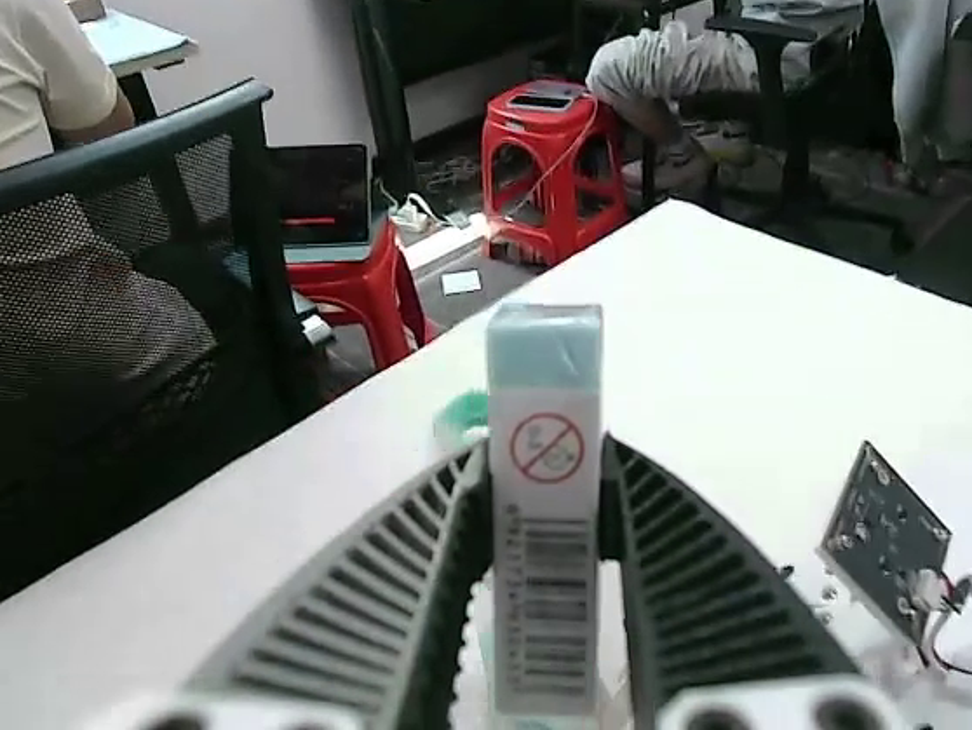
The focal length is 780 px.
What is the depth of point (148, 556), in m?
0.539
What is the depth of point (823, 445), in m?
0.575
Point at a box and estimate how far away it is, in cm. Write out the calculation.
Pixel: (544, 419)
Endpoints: (493, 510), (598, 510)
Span in pixels = 598 - 493 = 105 px
True span ~ 1.5 cm
Depth = focal length * true span / span in pixels = 780 * 1.5 / 105 = 11.1 cm
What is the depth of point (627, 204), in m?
2.414
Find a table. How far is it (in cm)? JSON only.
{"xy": [784, 331], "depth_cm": 69.0}
